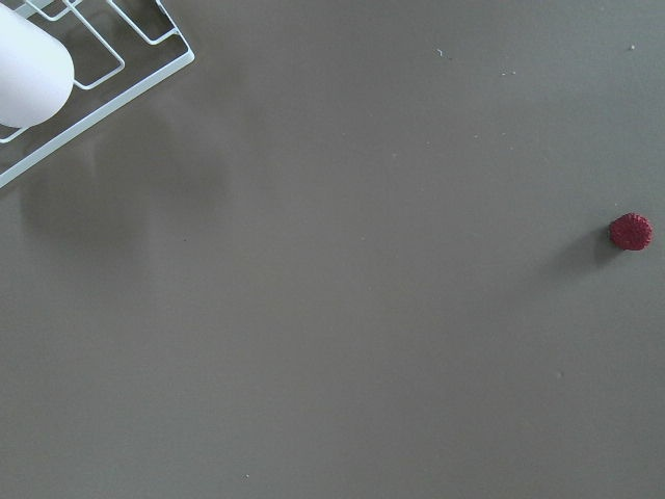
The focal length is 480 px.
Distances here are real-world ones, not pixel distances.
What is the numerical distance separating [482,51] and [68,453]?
19.96 inches

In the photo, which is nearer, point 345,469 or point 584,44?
point 345,469

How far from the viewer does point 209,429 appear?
40.8cm

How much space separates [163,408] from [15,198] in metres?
0.232

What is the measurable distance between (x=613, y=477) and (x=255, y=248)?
356 millimetres

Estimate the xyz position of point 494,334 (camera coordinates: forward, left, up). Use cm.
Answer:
(41.2, -13.7, -7.0)

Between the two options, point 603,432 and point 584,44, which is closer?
point 603,432

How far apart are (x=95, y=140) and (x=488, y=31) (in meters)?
0.373

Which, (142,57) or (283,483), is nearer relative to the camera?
(283,483)

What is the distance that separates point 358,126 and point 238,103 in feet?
0.366

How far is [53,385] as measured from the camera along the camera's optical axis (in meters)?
0.415

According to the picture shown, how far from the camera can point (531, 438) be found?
0.402 metres

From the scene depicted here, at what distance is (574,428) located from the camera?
402 millimetres

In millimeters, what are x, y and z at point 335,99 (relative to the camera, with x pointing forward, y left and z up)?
(438, -2, 139)

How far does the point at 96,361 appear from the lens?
0.416m

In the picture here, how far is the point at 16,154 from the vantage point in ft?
1.438

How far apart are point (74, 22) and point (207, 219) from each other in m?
0.228

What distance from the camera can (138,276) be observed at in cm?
42.4

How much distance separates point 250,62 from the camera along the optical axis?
0.444m

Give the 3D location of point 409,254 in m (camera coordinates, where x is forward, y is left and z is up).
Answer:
(0.421, -0.067, -0.002)

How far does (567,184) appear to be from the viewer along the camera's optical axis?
16.75 inches
